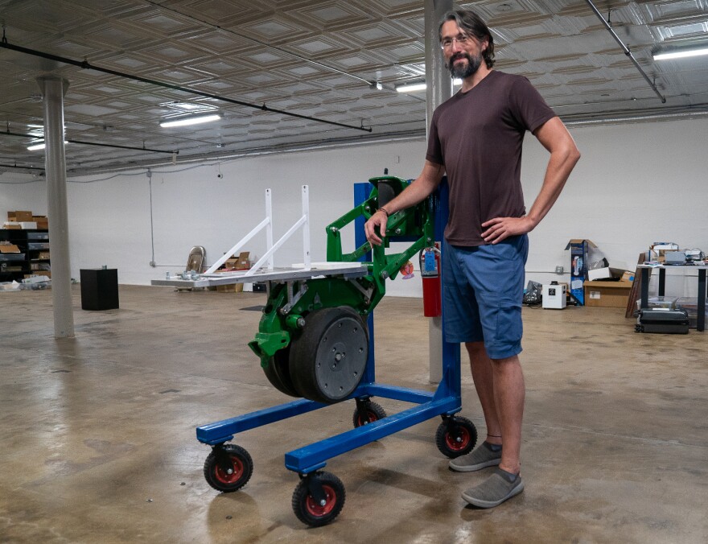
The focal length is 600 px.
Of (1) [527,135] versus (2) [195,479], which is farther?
(1) [527,135]

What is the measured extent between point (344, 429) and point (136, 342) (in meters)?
3.71

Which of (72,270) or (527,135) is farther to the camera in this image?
(72,270)

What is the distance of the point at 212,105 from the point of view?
27.9 feet

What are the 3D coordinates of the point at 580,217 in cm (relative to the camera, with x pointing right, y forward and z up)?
(346, 918, 83)

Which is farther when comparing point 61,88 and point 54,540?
point 61,88

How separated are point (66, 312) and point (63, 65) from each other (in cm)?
268

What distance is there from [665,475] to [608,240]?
23.5 ft

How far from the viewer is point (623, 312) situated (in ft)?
25.9

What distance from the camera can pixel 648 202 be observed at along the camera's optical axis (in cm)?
868

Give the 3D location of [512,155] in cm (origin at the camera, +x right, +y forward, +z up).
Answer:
(53, 203, 39)

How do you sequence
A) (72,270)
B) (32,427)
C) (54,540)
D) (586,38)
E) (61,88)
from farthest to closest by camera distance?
1. (72,270)
2. (61,88)
3. (586,38)
4. (32,427)
5. (54,540)

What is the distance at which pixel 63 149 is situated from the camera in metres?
6.60

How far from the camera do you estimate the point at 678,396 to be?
3658mm

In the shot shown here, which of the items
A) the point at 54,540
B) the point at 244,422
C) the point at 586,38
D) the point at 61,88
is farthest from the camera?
the point at 61,88

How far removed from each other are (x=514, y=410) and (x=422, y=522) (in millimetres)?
495

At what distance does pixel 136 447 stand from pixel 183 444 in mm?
221

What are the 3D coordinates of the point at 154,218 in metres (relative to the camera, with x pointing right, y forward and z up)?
(-4.72, 14.18, 1.26)

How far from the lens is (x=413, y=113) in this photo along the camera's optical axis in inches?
363

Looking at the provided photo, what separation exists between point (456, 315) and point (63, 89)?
6.57 metres

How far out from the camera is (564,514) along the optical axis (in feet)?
6.75

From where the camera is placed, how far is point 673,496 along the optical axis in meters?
2.20

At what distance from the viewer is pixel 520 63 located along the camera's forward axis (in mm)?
6625
